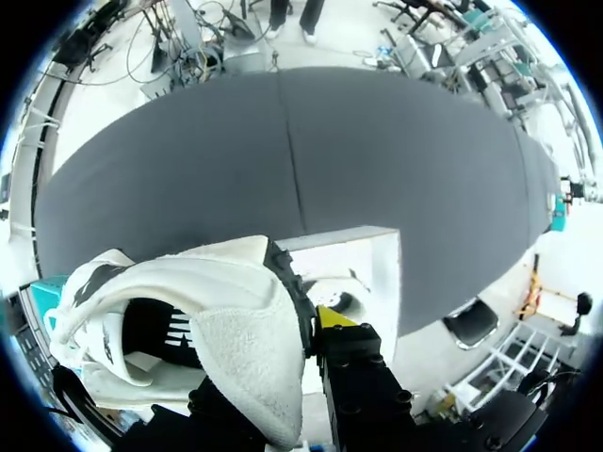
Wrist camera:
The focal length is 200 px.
- How far away from the viewer does the point at (433, 238) sit in meters?
= 0.403
- Which is further off, the point at (446, 223) or the point at (275, 86)?
= point at (446, 223)
- Along the viewing direction, how far away is the point at (369, 138) in meters?
= 0.364
